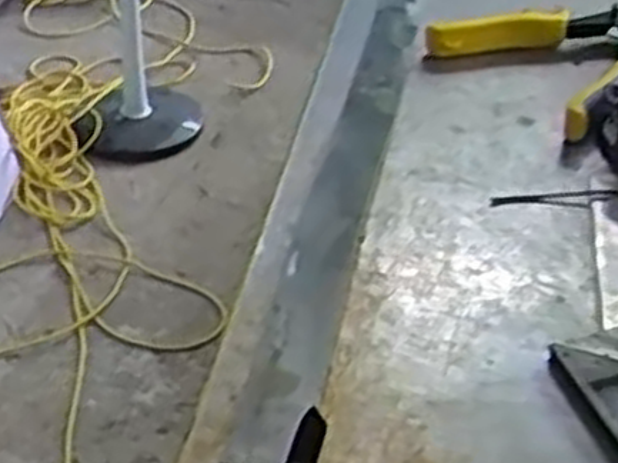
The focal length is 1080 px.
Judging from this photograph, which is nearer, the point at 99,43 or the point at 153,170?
the point at 153,170

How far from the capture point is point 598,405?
503 millimetres

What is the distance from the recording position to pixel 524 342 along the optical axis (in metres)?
0.551

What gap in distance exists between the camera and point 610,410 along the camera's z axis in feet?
1.640

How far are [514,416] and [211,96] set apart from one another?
1.995 meters

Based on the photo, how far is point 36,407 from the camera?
62.04 inches

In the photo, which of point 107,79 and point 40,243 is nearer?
point 40,243

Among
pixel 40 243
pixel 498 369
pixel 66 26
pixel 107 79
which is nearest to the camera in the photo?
pixel 498 369

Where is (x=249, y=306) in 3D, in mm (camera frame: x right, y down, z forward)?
(-32, 40, 568)

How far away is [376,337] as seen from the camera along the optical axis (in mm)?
557

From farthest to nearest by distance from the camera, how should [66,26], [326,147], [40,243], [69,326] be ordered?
[66,26]
[40,243]
[69,326]
[326,147]

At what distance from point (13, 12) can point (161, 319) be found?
4.154 feet

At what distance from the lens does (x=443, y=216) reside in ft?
2.100

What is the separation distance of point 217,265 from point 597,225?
4.216 ft

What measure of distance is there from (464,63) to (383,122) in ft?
0.415

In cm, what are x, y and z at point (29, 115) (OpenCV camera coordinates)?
(-58.1, -24.2, 221.8)

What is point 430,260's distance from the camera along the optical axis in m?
0.607

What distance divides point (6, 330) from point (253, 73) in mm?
1033

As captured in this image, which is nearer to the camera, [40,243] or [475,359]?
[475,359]

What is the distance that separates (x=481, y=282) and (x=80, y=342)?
3.995ft

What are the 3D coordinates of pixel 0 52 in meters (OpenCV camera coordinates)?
(-0.726, -0.423, 2.514)

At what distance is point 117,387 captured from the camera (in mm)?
1620

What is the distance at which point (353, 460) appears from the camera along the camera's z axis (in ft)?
1.588
